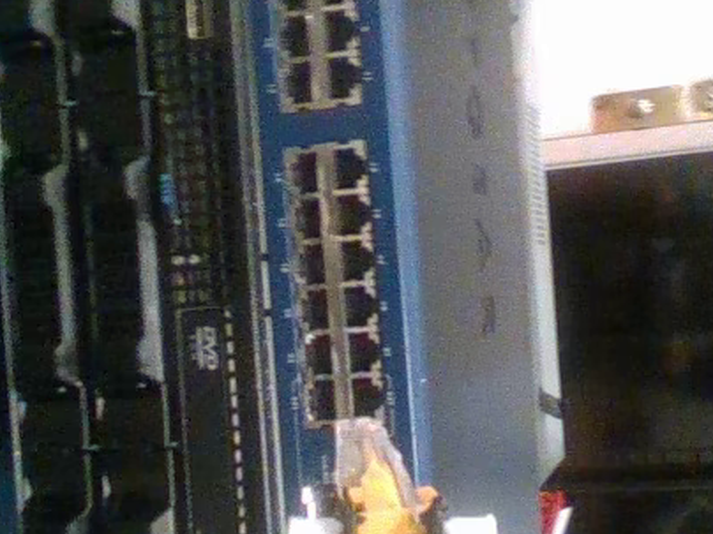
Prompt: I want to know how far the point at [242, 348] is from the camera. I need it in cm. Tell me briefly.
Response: I'd say 33 cm.

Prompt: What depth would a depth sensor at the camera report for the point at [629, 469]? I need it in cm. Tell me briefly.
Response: The camera is 101 cm from the point at [629, 469].

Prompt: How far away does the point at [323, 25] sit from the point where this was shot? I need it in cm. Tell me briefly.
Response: Estimated at 34 cm.

